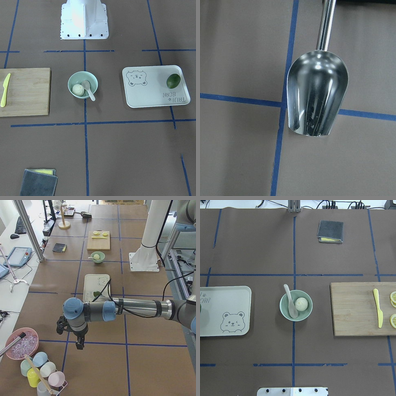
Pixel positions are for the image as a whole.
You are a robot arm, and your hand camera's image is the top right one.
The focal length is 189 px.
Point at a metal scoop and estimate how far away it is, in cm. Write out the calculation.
Pixel: (316, 98)
Endpoints: (290, 68), (346, 68)
Span in the image = 346 - 290 = 56 px
Physical span ≈ 8.9 cm
Depth = focal length × physical span / span in the image = 189 × 8.9 / 56 = 30.0 cm
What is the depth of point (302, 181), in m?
0.341
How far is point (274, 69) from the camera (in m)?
0.355
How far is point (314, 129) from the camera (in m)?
0.325
